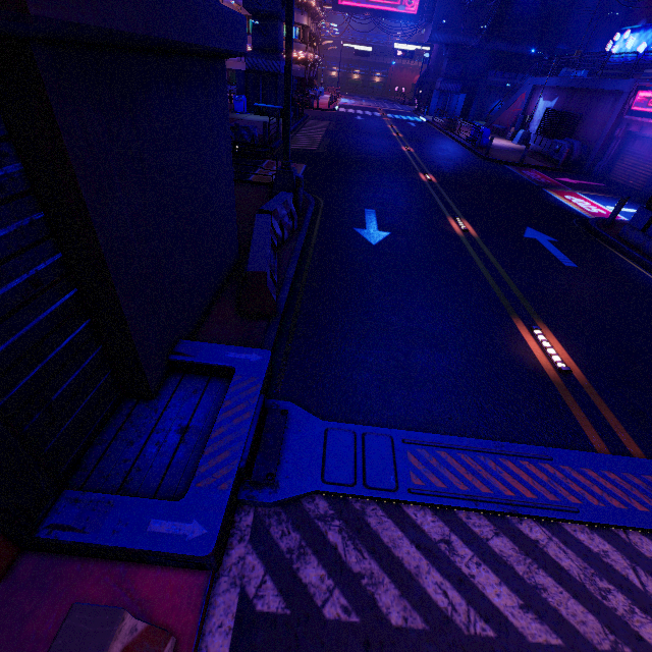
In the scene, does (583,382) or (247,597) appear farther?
(583,382)

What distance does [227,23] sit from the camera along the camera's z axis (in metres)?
4.24

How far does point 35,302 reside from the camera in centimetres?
264

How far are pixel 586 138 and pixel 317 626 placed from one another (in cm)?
2931

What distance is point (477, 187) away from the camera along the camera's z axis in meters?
15.1

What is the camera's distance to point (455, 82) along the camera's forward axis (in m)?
40.6

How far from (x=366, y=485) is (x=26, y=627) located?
2.97 m

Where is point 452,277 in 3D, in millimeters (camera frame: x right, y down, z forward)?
(3056, -1166, 7855)

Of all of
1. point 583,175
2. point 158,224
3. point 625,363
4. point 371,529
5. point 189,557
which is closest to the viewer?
point 189,557

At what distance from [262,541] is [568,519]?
10.7 ft

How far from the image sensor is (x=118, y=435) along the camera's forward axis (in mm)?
3639

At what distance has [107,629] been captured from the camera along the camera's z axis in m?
1.85

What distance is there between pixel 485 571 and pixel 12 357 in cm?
453

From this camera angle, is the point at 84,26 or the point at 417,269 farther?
the point at 417,269

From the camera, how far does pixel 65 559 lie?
2.78 meters

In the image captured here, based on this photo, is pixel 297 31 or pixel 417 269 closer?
pixel 417 269

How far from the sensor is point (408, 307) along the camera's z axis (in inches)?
261

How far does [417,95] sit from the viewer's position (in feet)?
197

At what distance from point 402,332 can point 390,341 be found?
393mm

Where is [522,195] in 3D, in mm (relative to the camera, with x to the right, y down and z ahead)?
(8986, -5998, 14938)

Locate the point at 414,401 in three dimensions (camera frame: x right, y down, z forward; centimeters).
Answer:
(127, 109, 470)

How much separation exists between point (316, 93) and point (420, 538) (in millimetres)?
51843

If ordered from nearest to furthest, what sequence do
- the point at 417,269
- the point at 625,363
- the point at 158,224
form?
1. the point at 158,224
2. the point at 625,363
3. the point at 417,269
